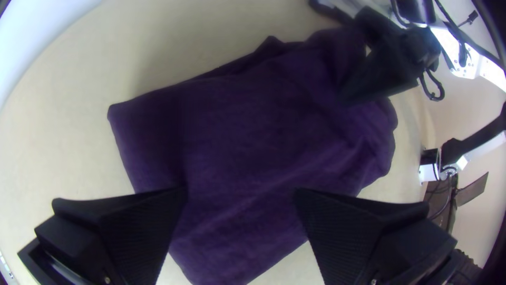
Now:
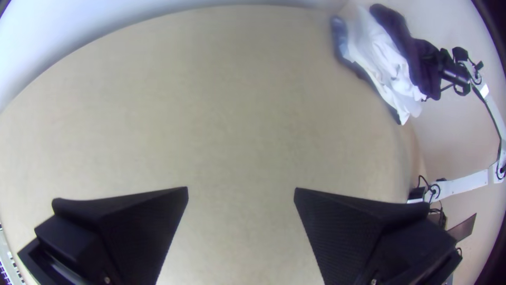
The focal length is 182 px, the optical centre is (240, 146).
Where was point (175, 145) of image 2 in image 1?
[106, 167]
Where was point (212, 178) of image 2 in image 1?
hidden
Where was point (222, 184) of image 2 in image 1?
hidden
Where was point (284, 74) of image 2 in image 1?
[237, 35]
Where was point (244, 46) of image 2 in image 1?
[180, 13]
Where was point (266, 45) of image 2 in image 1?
[211, 5]
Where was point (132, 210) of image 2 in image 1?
on the gripper
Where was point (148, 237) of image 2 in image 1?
on the gripper
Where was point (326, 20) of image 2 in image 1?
out of view
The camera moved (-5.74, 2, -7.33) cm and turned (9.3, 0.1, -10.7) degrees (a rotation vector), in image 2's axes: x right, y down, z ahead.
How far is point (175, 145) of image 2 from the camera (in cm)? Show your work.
In image 1: (106, 167)
Lens distortion: too large to triangulate
Depth: about 21.4 cm
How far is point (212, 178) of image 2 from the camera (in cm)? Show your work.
In image 1: hidden, so can't triangulate
Depth: about 21.8 cm
